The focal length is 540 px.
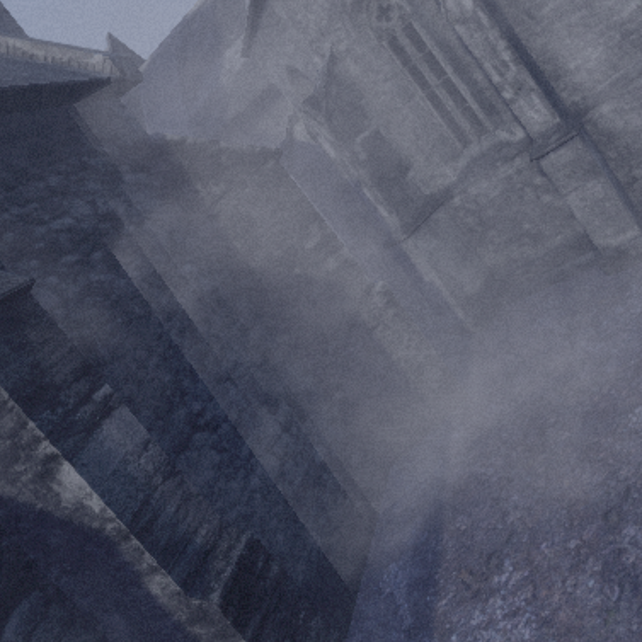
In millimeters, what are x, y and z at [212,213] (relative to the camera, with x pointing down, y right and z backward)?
(-1585, -1570, -7753)

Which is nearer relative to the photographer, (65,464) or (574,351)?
(65,464)

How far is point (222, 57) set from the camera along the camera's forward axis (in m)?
16.8

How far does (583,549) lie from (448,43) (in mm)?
7915

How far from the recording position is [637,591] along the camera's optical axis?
4535mm

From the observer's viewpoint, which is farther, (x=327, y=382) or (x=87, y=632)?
(x=327, y=382)

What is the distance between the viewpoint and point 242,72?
16.0 m

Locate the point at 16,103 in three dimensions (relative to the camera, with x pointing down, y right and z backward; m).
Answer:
(-2.46, -3.41, -5.90)

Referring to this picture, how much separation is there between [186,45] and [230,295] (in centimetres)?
1465

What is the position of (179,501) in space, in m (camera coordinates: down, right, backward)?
(1.30, -1.05, -4.24)

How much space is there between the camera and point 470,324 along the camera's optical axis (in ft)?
33.8

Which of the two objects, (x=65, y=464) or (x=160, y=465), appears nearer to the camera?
(x=65, y=464)

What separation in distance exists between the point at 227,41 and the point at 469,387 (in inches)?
546

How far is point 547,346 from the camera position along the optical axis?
8.35 meters

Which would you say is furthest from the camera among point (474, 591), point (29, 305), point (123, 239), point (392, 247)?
point (392, 247)

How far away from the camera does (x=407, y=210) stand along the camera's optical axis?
1021 centimetres

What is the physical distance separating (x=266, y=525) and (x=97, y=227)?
3.88m

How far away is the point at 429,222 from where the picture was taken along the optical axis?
33.7 ft

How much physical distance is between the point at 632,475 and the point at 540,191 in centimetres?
575

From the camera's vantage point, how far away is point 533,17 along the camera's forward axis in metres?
8.29

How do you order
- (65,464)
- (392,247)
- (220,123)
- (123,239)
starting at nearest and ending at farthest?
1. (65,464)
2. (123,239)
3. (392,247)
4. (220,123)

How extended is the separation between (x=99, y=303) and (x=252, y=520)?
284 centimetres

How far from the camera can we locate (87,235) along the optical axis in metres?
6.17
